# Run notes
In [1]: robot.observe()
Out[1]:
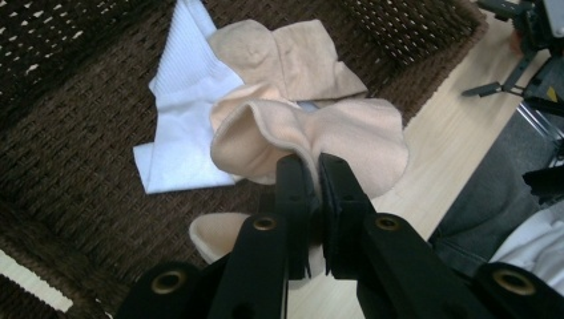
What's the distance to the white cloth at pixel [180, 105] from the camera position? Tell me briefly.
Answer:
I'd say 279mm.
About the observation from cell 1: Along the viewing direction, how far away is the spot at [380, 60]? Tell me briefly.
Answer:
It's about 353mm away.
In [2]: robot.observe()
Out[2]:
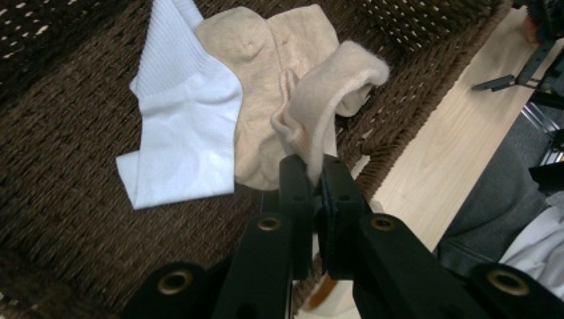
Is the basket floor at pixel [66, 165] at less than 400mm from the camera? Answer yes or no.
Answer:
yes
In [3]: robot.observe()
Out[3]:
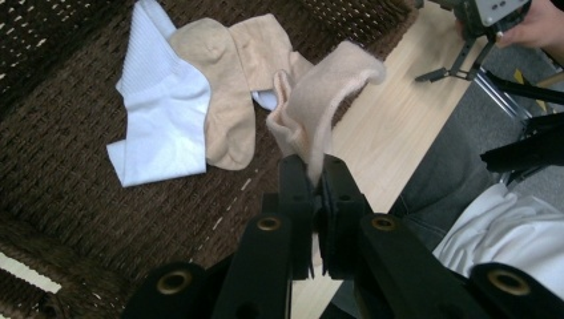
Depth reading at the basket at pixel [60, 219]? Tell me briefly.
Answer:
Roughly 285mm.
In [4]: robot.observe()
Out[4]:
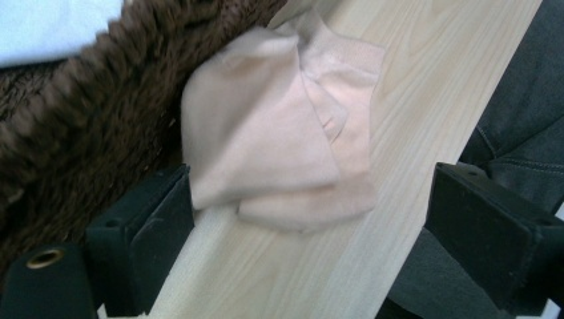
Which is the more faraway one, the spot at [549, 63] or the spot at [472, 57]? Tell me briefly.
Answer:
Probably the spot at [549, 63].
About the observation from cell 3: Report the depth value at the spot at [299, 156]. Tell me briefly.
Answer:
Approximately 120mm.
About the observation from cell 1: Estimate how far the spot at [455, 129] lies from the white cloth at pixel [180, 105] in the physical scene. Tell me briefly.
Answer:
Estimated: 345mm.
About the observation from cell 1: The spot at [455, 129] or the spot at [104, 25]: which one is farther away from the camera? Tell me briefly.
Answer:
That would be the spot at [455, 129].
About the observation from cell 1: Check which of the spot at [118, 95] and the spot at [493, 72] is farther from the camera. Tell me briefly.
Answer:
The farther one is the spot at [493, 72].
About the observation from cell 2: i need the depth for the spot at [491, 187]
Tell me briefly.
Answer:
Roughly 439mm.
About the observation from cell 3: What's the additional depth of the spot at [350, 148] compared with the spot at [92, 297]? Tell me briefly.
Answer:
About 156mm.
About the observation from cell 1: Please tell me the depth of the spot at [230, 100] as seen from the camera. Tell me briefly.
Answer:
Approximately 260mm.
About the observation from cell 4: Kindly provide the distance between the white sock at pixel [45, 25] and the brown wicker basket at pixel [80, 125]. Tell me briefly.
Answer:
My estimate is 143mm.
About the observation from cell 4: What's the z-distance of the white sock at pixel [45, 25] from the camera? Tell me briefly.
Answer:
164mm or so.
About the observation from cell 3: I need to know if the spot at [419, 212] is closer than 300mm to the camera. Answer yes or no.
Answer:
no
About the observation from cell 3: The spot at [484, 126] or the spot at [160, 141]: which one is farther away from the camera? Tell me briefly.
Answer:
The spot at [484, 126] is more distant.
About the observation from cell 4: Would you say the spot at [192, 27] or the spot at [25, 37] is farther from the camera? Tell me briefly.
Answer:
I'd go with the spot at [25, 37].
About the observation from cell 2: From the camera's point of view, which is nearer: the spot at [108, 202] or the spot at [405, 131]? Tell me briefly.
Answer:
The spot at [405, 131] is closest.
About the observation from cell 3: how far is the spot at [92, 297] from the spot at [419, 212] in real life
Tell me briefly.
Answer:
They're about 492mm apart.
